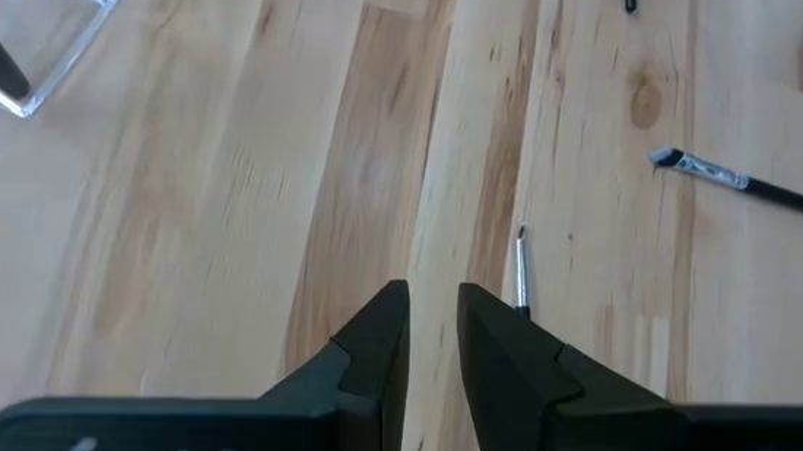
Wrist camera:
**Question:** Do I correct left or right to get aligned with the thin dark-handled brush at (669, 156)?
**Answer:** right

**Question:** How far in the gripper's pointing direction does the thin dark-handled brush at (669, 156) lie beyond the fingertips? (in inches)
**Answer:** 5.5 in

